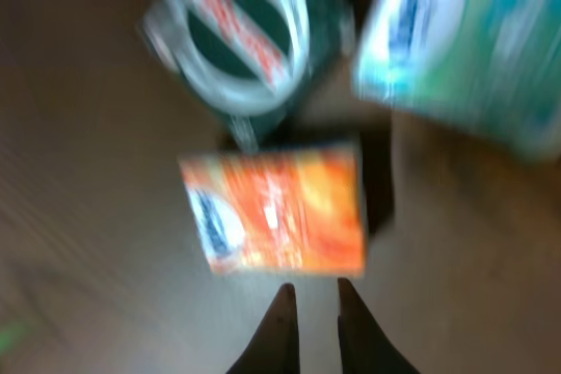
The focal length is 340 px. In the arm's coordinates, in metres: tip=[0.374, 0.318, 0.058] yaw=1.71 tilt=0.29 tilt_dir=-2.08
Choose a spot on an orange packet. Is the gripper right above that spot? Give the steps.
Orange packet: at (275, 198)
Spot straight below the gripper: (331, 246)
Gap right in the image ≈ -0.022 m
Gap up in the image ≈ 0.019 m
Image right, in the arm's axes = (cos(yaw), sin(yaw)) = (cos(1.71), sin(1.71)) = (-0.139, 0.990)
Image up, in the arm's axes = (-sin(yaw), cos(yaw)) = (-0.990, -0.139)
Move = gap right · image right + gap up · image up = -0.022 · (-0.139, 0.990) + 0.019 · (-0.990, -0.139) = (-0.016, -0.024) m
Target = tip + move = (0.374, 0.318) + (-0.016, -0.024) = (0.358, 0.294) m
Distance to move = √((-0.016)² + (-0.024)²) = 0.029 m
Lined up (within 0.02 m)? 0.029 ≥ 0.02, so no
